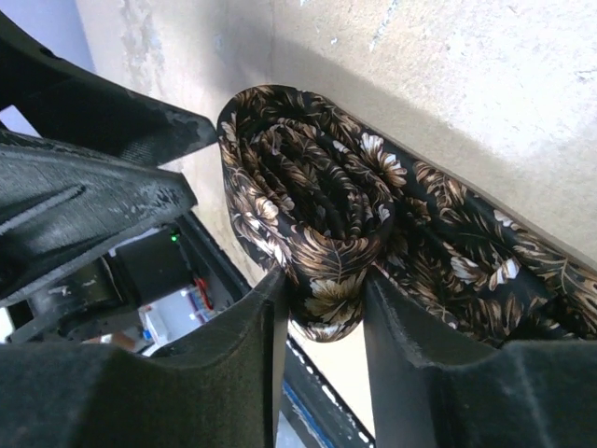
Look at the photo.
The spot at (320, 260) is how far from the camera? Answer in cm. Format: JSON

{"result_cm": 12}

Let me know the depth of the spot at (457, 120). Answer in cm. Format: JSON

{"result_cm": 12}

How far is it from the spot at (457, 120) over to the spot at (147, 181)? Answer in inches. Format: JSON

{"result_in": 4}

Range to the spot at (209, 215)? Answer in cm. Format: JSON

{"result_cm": 36}

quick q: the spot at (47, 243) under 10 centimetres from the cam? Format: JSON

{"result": false}

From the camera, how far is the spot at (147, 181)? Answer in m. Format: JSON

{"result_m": 0.14}

